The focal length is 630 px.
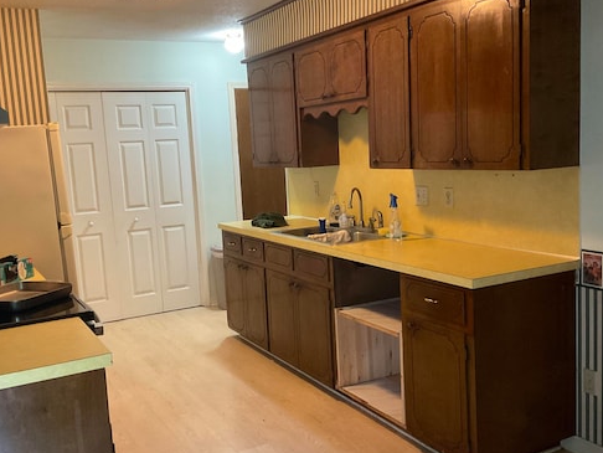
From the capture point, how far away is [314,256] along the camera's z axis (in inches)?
143

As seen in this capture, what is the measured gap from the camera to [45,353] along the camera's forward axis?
1935mm

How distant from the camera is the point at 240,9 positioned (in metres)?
4.47

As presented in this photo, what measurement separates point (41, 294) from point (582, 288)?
234 cm

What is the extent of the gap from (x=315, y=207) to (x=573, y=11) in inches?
96.4

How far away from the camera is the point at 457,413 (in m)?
2.70

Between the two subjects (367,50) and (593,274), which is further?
(367,50)

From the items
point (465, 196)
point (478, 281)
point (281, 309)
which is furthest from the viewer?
point (281, 309)

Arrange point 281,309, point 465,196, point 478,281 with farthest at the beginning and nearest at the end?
point 281,309, point 465,196, point 478,281

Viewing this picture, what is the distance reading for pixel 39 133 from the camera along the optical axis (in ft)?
11.9

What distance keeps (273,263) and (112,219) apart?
2097 millimetres

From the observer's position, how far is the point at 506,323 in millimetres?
2652

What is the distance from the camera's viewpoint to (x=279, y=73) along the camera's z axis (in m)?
4.40

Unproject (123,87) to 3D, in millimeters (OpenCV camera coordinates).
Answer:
(-1546, -1206, 5432)

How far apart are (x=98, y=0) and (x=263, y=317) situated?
91.3 inches

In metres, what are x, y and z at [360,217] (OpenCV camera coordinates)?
(0.40, -0.06, 4.22)

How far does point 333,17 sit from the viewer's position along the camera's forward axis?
12.6 feet

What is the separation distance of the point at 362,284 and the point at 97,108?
3080 mm

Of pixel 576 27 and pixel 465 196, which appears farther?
pixel 465 196

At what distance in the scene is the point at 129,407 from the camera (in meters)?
3.65

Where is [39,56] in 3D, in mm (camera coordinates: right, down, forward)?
(-1704, -1103, 4058)

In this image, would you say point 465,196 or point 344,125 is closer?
point 465,196

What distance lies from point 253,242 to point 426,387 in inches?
72.4
